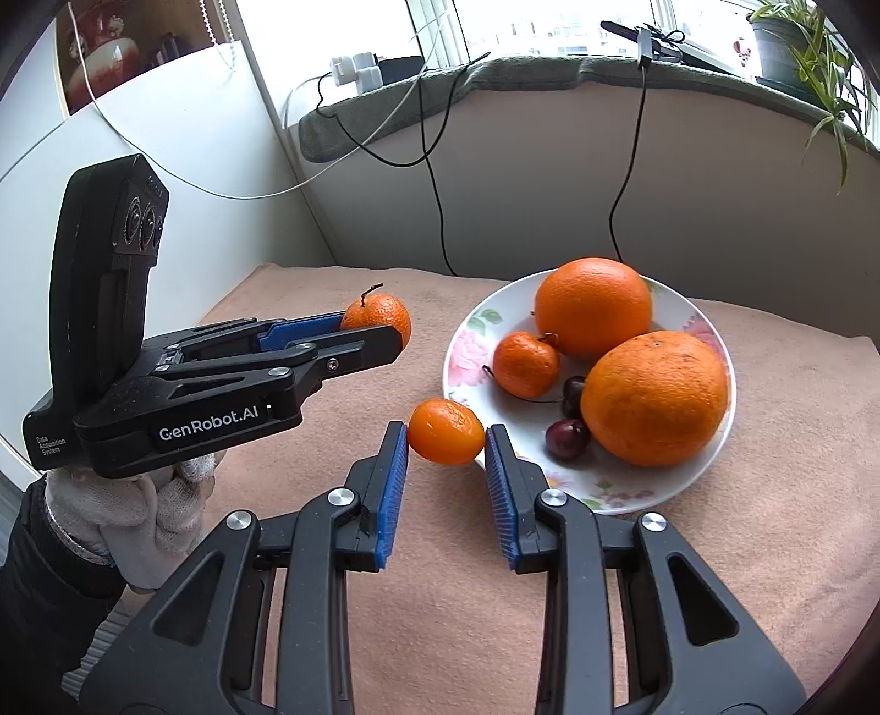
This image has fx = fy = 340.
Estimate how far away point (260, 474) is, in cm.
21.1
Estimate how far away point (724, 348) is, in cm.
15.2
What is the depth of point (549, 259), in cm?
40.8
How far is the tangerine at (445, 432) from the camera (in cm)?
12.2
